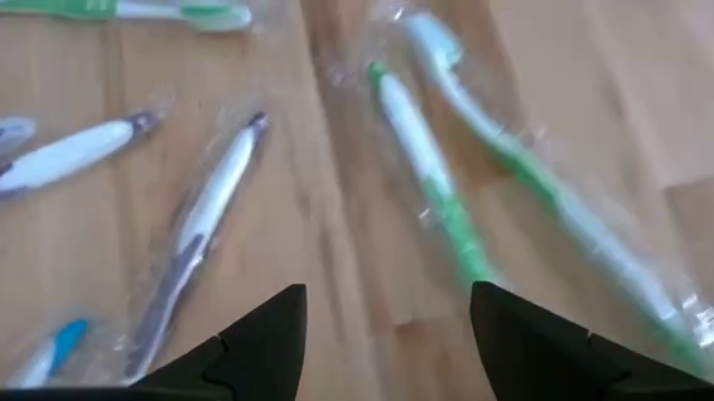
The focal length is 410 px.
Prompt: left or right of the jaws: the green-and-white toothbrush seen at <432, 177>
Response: right

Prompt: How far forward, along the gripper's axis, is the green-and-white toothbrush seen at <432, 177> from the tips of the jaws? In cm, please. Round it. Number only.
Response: 7

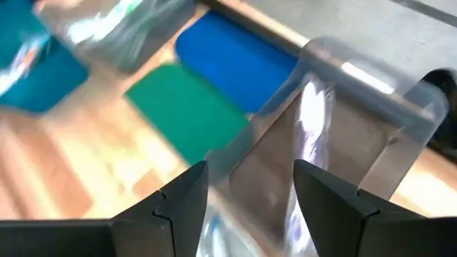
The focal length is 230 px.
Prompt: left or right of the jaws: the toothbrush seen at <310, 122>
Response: right

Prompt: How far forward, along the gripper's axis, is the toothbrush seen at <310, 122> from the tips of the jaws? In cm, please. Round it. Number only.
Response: 16

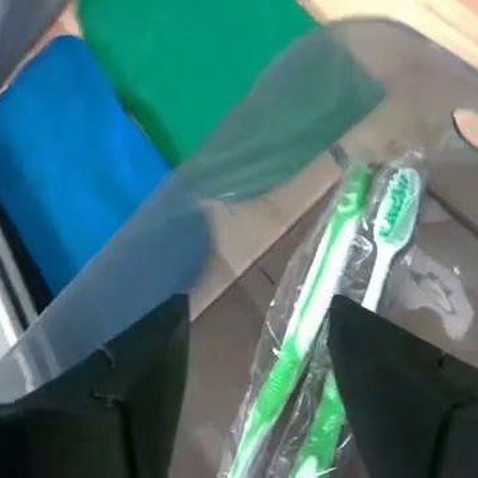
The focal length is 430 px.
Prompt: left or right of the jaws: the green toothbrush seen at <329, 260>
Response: right

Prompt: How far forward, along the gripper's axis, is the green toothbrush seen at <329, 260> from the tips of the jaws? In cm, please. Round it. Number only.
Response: 6

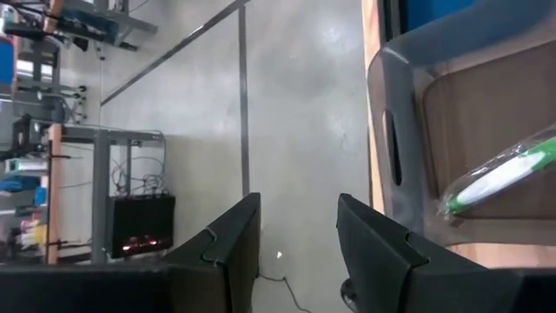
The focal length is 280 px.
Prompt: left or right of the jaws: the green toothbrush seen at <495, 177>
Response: right

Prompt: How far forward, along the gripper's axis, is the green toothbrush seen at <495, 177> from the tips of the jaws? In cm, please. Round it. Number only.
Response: 9

